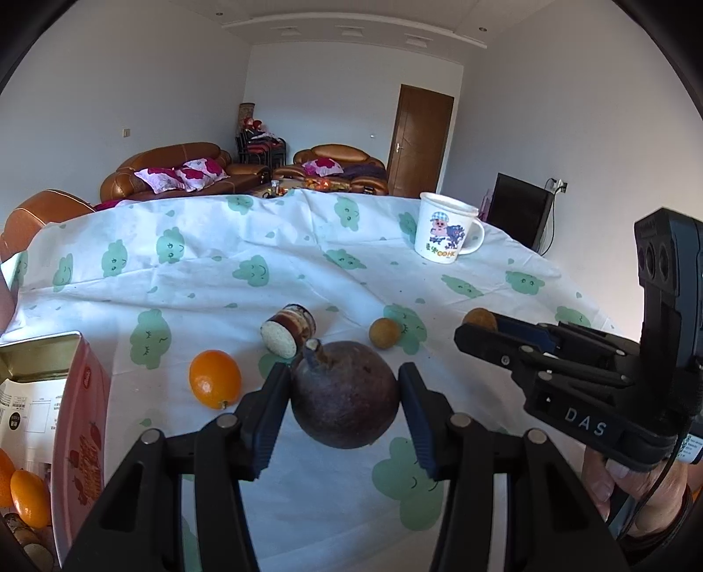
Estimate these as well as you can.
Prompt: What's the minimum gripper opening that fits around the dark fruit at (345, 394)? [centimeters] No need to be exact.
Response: 4 centimetres or so.

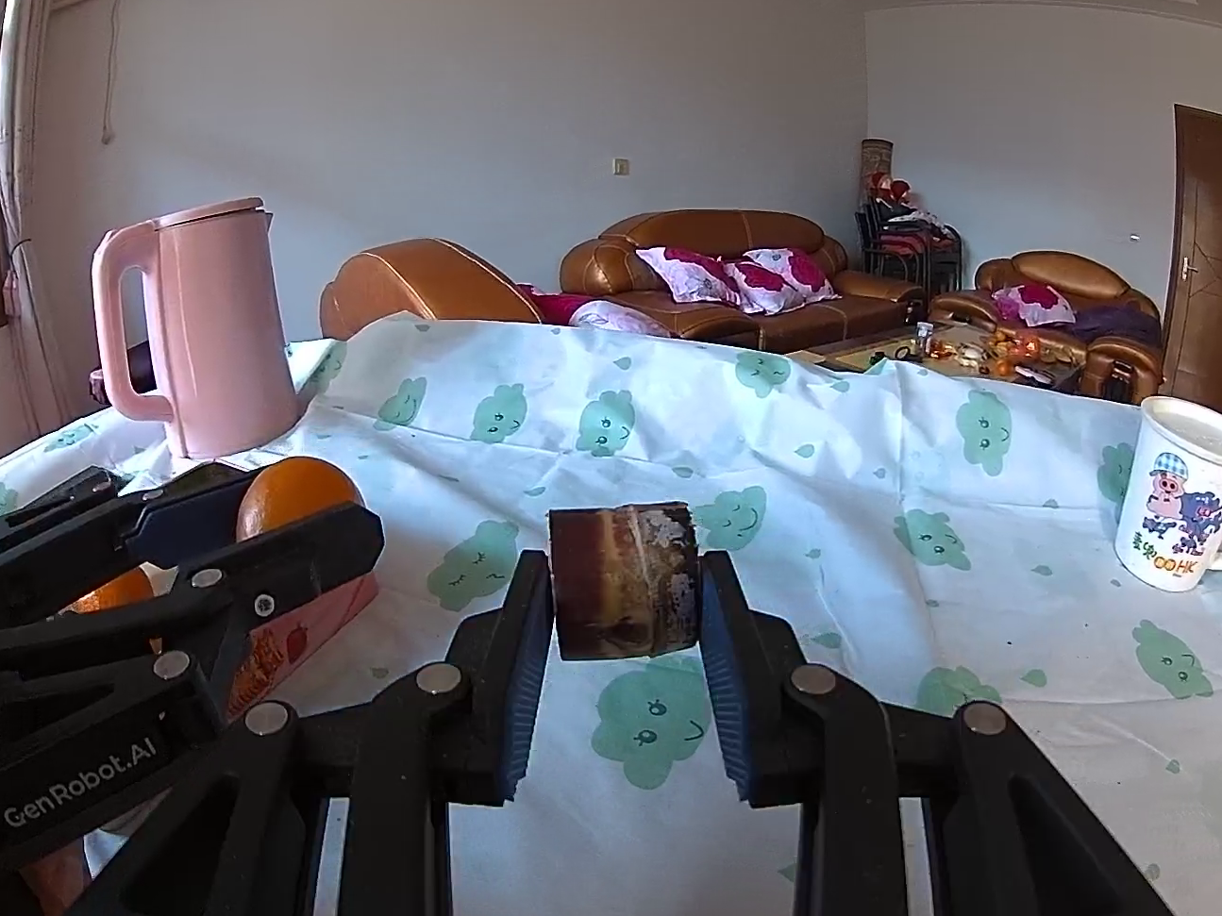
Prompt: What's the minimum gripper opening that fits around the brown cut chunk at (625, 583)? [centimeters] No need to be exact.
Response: 3 centimetres or so.

